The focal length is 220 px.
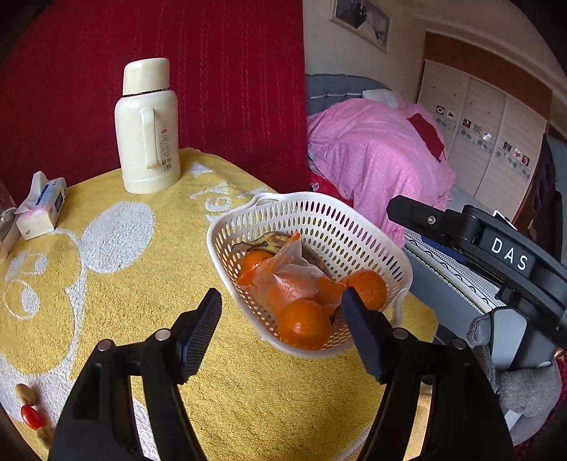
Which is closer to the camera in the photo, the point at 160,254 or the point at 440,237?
the point at 440,237

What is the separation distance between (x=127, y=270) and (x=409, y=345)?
276 millimetres

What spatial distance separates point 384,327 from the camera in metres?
0.077

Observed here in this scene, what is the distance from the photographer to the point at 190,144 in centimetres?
81.6

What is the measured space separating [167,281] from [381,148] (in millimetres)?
1058

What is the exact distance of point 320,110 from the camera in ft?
4.453

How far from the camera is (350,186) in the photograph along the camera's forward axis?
42.93 inches

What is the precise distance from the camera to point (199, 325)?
82 mm

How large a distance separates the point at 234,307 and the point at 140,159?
289mm

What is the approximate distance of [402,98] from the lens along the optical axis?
1711mm

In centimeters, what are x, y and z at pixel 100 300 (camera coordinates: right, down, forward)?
(-20.2, 7.5, 17.2)

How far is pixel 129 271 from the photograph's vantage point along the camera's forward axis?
0.212m

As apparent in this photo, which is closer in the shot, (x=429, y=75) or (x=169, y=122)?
(x=169, y=122)

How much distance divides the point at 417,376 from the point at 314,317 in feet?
0.314

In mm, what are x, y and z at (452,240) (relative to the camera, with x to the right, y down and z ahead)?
(85, 3, 84)

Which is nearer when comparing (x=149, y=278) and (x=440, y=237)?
(x=440, y=237)

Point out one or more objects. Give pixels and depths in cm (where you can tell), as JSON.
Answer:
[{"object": "cherry tomato", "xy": [31, 417]}, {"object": "tissue pack", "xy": [40, 209]}, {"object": "cream thermos", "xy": [149, 128], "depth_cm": 25.0}, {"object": "browned banana", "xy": [264, 238], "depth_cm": 23.1}, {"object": "white perforated basket", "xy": [320, 216], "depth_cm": 26.6}]

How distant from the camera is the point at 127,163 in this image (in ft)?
0.985
